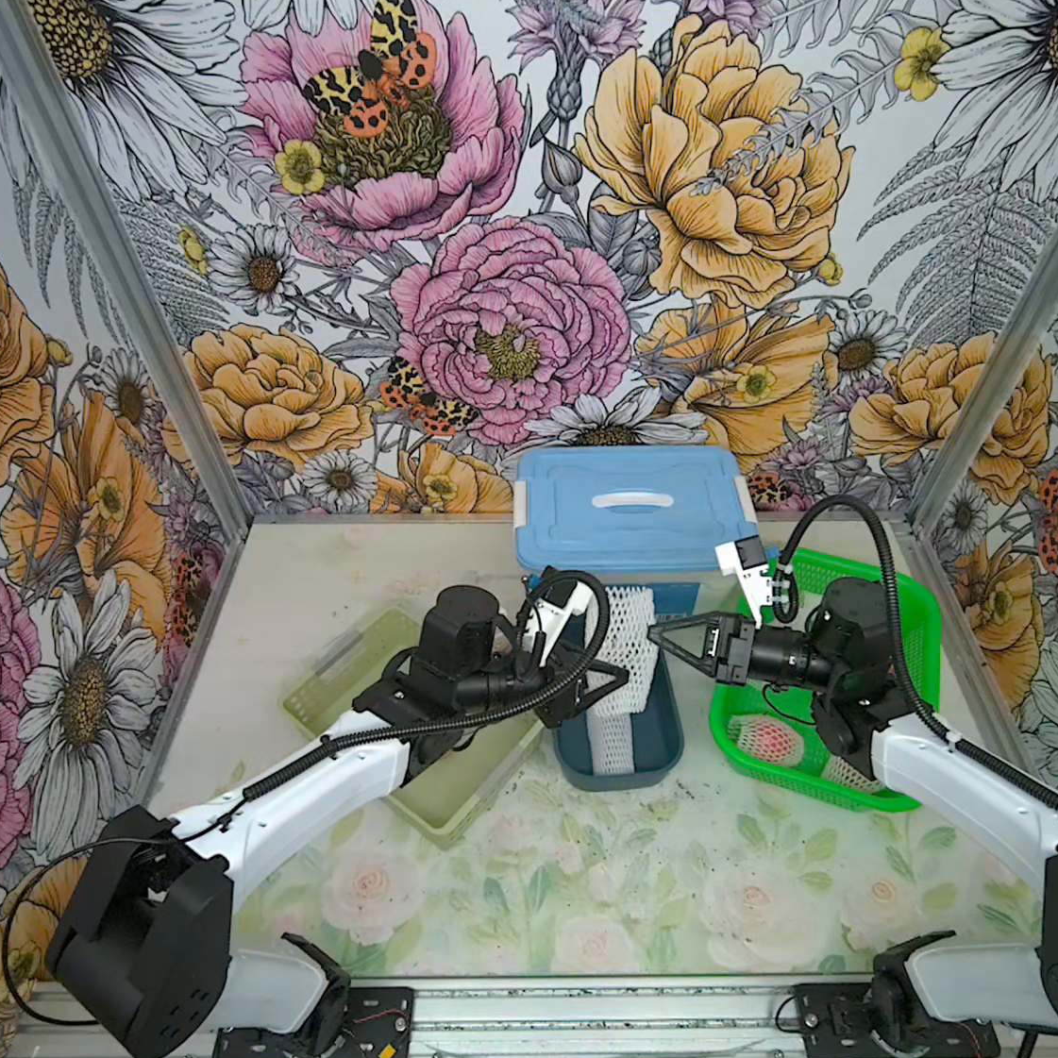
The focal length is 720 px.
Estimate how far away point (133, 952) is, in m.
0.44
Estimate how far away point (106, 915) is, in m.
0.43
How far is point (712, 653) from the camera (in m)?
0.71
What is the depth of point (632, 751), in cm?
92.6
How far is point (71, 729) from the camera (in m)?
0.84
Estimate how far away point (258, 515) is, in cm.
128.3
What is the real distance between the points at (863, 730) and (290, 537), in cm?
96.3
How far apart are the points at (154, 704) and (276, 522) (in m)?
0.38
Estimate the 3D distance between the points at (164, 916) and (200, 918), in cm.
2.6
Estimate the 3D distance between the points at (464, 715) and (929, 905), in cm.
61.3
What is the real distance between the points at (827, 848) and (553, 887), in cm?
33.9
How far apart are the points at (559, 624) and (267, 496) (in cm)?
77.4
